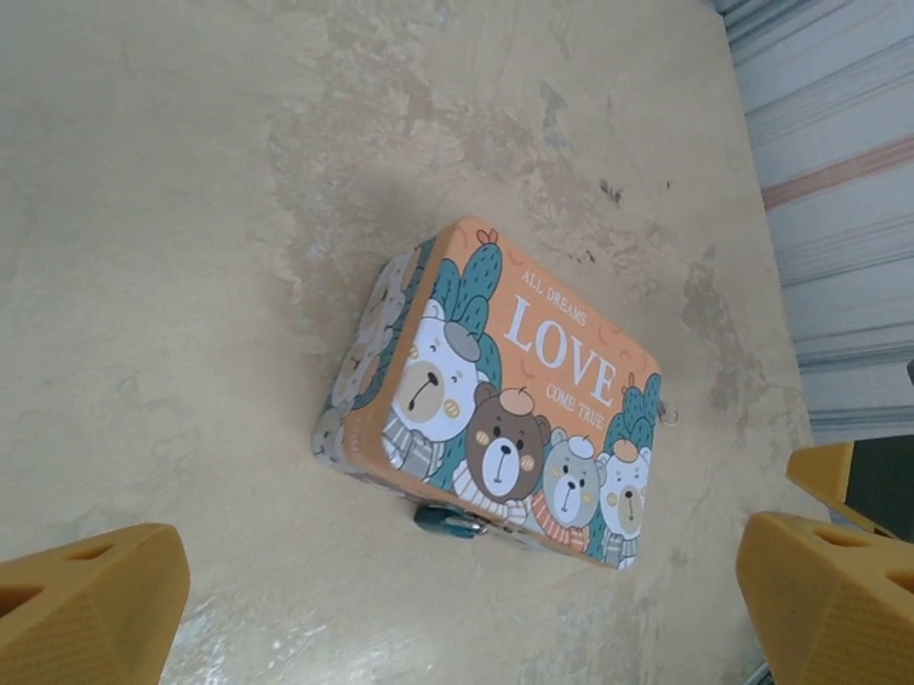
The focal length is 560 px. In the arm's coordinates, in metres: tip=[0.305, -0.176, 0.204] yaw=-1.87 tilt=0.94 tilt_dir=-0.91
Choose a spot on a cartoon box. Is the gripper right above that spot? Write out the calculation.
Cartoon box: at (490, 400)
Going straight down, the gripper lands at: (183, 508)
Gap right in the image ≈ 0.111 m
Gap up in the image ≈ 0.049 m
Image right, in the arm's axes = (cos(yaw), sin(yaw)) = (cos(-1.87), sin(-1.87)) = (-0.295, -0.956)
Image up, in the arm's axes = (-sin(yaw), cos(yaw)) = (0.956, -0.295)
Move = gap right × image right + gap up × image up = 0.111 × (-0.295, -0.956) + 0.049 × (0.956, -0.295) = (0.014, -0.121) m
Goal = tip + move = (0.305, -0.176) + (0.014, -0.121) = (0.319, -0.297) m
Length of the move = √(0.014² + (-0.121)²) = 0.122 m
Lined up (within 0.02 m)? 0.122 ≥ 0.02, so no
